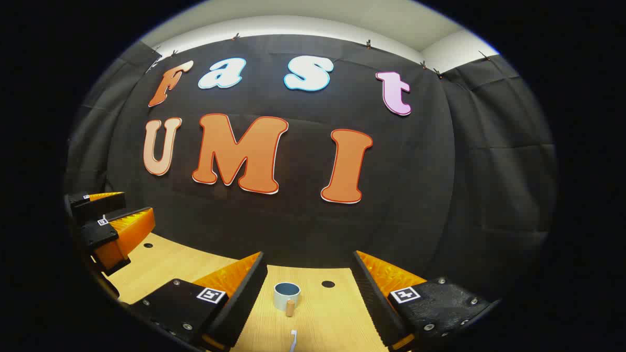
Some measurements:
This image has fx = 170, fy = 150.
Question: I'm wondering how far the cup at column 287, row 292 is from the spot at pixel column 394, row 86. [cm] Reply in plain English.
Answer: Around 107.3 cm.

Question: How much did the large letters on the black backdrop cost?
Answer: The photo cannot show their price.

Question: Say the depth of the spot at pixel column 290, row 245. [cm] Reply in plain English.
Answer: Roughly 61.9 cm from the viewpoint.

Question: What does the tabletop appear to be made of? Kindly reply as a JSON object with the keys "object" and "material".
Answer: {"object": "tabletop", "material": "wood or a wood-effect material"}

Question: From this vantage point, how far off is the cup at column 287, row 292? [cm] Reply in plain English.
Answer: The depth is 38.8 cm.

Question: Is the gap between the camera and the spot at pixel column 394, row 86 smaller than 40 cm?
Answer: no

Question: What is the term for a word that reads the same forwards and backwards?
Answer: Such a word is called a palindrome.

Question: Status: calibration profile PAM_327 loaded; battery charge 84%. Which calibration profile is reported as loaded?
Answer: PAM_327

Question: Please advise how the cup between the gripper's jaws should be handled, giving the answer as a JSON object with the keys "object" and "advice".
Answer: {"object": "cup", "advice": "Grip it gently and keep it upright so that any contents do not spill."}

